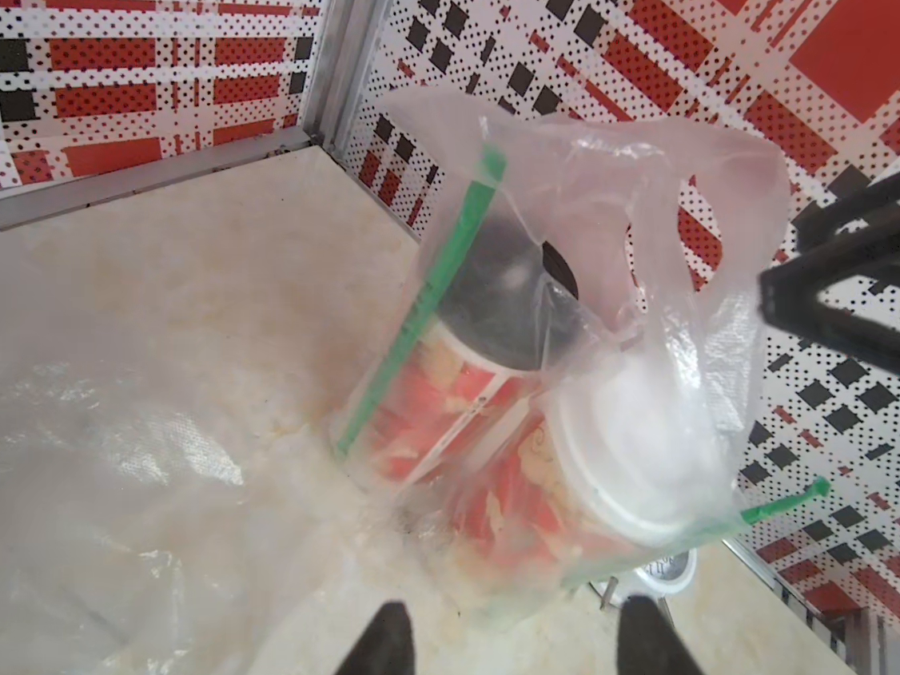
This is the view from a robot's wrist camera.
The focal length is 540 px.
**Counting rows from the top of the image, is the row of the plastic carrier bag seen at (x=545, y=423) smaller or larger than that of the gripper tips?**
smaller

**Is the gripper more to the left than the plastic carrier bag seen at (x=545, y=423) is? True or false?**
true

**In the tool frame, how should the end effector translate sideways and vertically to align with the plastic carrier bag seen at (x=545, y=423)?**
1.4 cm right, 5.9 cm down

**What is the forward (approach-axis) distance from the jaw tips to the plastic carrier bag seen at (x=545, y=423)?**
13.4 cm

